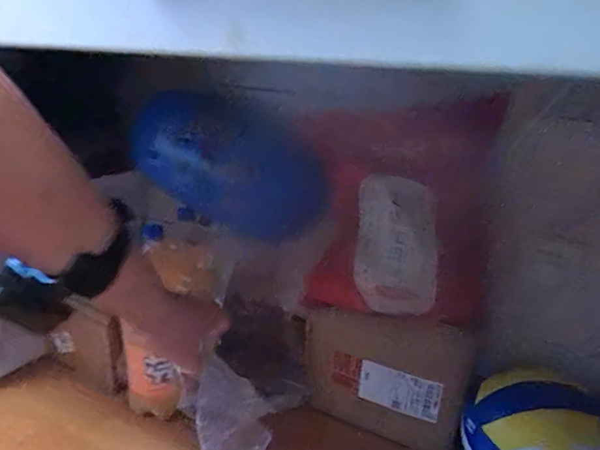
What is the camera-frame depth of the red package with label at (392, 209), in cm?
71.7
